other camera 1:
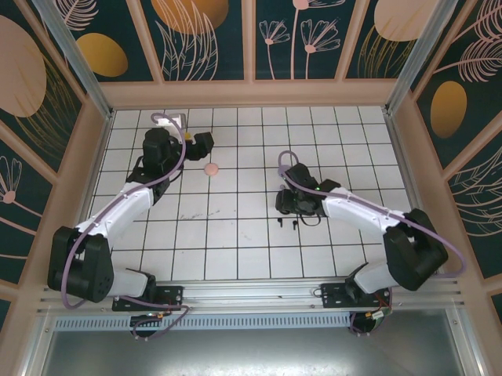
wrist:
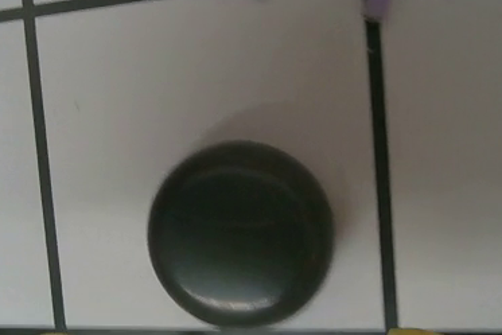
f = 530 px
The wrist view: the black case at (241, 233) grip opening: 48 mm.
